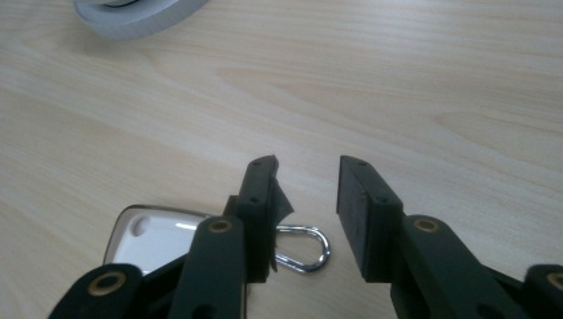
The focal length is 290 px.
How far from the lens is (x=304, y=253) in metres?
0.149

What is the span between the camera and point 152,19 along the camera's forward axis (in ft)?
0.779

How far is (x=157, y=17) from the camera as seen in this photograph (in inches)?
9.35

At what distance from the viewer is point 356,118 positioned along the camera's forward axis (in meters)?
0.171

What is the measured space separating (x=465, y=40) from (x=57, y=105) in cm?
30.5

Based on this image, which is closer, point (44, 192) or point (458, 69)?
point (458, 69)

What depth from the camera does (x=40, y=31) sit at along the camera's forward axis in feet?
0.935

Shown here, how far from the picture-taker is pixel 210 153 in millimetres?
185

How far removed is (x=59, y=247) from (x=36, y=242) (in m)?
0.020

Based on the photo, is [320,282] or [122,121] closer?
[320,282]

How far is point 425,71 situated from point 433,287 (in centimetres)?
15.3

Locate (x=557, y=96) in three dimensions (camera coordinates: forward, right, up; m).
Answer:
(0.150, 0.144, 0.033)

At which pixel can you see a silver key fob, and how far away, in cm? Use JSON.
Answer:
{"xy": [156, 239], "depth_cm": 16.1}

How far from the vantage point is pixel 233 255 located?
0.060 metres

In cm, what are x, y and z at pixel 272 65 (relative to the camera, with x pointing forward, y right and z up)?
(20.1, -0.6, 6.5)

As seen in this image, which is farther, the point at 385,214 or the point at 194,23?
the point at 194,23

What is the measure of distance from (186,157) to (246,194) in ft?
0.401

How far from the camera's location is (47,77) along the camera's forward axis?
0.255 m
